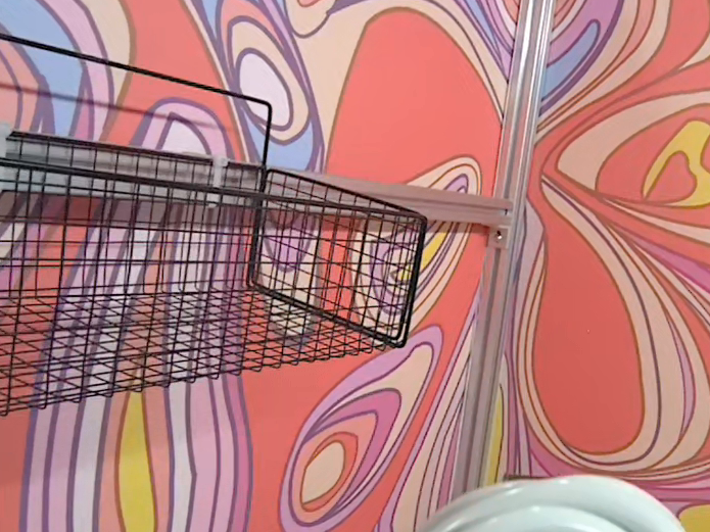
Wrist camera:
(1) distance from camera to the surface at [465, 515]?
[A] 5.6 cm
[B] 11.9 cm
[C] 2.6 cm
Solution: [B]
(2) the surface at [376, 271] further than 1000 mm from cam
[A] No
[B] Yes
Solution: [A]
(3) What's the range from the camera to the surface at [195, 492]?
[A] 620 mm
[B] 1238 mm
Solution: [A]
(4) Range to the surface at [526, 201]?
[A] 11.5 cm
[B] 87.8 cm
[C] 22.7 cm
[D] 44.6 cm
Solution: [B]
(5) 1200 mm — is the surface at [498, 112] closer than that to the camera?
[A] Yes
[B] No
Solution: [A]
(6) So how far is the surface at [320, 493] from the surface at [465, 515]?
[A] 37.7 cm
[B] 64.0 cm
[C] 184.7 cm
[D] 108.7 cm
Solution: [B]
